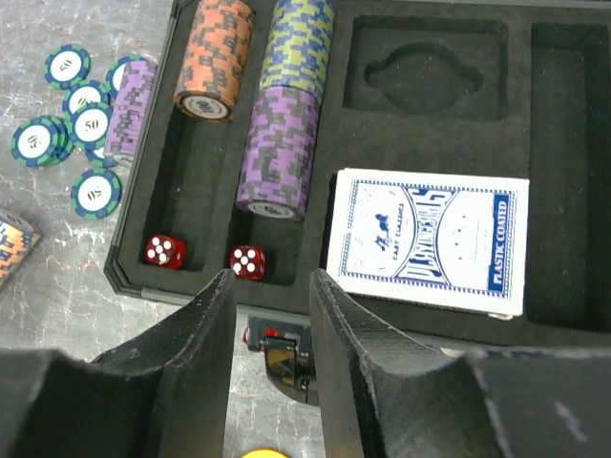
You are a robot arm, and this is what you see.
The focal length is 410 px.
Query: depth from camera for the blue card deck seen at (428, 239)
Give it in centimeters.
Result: 21 centimetres
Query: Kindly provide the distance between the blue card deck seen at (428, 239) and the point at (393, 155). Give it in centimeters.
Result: 5 centimetres
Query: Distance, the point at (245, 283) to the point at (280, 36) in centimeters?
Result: 14 centimetres
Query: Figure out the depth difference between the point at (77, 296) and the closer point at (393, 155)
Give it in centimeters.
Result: 5 centimetres
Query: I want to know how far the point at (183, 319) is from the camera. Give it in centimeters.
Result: 10 centimetres
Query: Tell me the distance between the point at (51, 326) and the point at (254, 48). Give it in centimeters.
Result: 24 centimetres
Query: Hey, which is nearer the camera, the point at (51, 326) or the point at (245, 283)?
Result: the point at (245, 283)
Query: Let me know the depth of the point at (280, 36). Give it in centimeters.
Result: 24 centimetres
